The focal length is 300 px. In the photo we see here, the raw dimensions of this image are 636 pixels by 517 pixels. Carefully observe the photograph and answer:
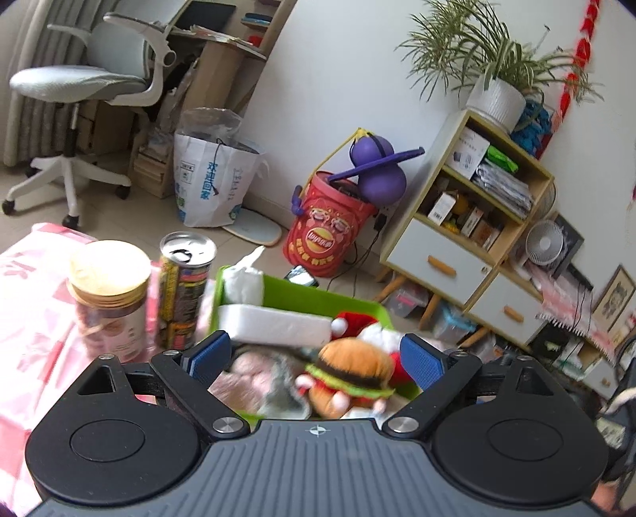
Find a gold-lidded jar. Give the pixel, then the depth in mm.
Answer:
(109, 300), 200 mm

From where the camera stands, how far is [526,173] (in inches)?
33.61

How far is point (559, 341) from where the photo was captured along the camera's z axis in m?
0.960

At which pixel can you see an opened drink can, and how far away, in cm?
(185, 286), 25.4 cm

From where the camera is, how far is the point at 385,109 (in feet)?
3.303

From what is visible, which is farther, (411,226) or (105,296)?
(411,226)

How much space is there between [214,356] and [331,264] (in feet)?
3.399

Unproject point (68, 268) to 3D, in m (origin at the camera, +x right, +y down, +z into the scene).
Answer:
(-0.216, 0.000, 0.192)

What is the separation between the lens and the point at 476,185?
845 mm

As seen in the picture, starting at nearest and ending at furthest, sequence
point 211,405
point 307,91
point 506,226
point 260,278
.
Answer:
point 211,405 < point 260,278 < point 506,226 < point 307,91

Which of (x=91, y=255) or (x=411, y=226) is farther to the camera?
(x=411, y=226)

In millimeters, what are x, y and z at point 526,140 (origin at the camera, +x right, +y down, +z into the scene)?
(796, -486, 844)

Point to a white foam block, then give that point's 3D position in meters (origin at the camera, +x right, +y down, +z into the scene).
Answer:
(274, 324), at (-0.037, 0.049, 0.257)

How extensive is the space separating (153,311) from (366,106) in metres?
1.057

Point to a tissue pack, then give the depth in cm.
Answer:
(243, 280), 32.7 cm

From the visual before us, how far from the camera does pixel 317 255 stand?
1.105 metres

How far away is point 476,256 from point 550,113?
71.8 centimetres

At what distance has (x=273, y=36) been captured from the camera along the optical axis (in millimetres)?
981

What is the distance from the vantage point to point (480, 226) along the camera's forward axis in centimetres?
101.7

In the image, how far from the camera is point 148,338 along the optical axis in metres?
0.297

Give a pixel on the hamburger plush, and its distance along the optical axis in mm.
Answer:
(351, 376), 232 mm

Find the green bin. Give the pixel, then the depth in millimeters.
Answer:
(296, 296), 406 millimeters

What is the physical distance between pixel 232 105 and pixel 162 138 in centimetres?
37.7
